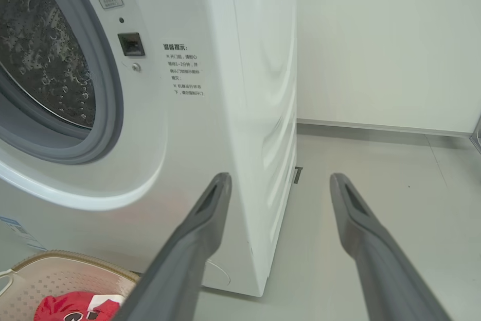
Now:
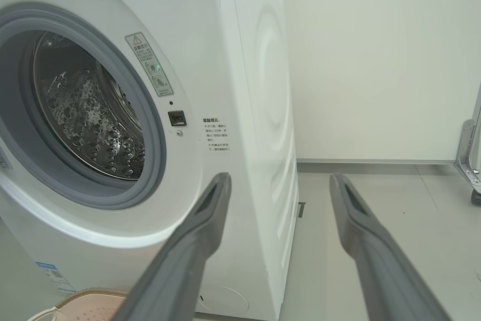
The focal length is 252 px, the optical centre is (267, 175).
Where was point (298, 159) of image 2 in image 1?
[299, 119]
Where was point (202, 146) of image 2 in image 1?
[167, 87]
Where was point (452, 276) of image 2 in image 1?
[455, 261]
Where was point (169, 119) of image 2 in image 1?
[121, 46]
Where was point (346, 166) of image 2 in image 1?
[349, 130]
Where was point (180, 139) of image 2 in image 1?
[138, 77]
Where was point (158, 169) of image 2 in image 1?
[114, 117]
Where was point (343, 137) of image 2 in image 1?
[352, 97]
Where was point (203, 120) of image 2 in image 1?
[165, 47]
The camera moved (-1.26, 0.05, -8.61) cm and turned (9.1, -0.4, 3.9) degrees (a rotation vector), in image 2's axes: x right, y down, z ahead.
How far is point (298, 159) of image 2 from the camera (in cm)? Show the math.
In image 1: (299, 119)
Lens distortion: small
Without the rotation = (299, 119) rotated by (-9.1, 0.4, -3.9) degrees = (298, 158)
Shift in y = 158 - 159 = -1 px, too small to triangulate
Estimated depth ≈ 102.8 cm
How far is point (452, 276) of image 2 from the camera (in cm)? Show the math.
In image 1: (455, 261)
Lens distortion: too large to triangulate
Estimated depth ≈ 59.3 cm
